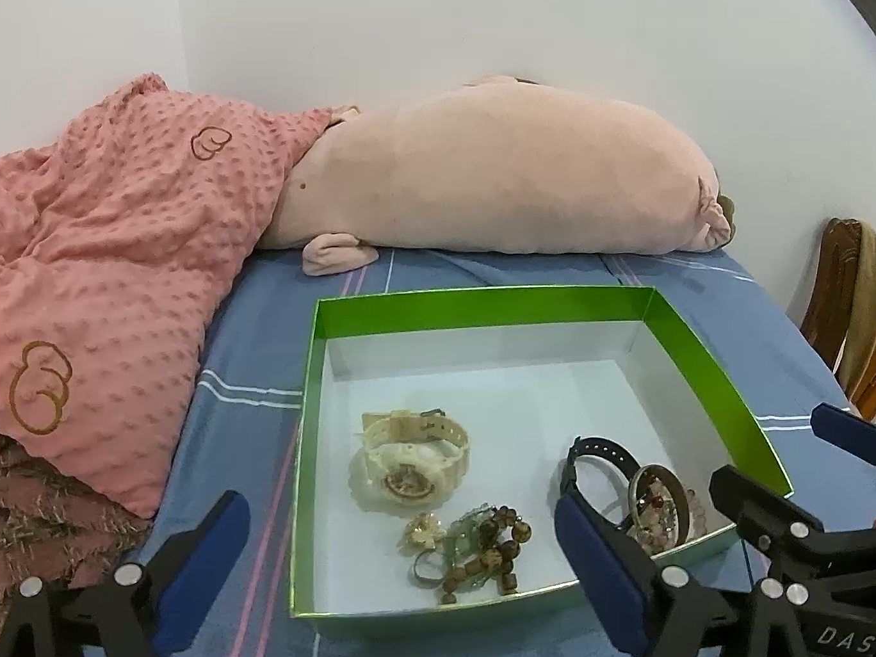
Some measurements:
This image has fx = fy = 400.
<question>width of the cream watch?</question>
<answer>Close to 5.9 cm.</answer>
<question>Range to the cream watch?</question>
<answer>21.1 cm from the camera.</answer>
<question>distance camera the pink plush pillow near (x=494, y=166)</question>
<answer>Depth: 37.2 cm.</answer>
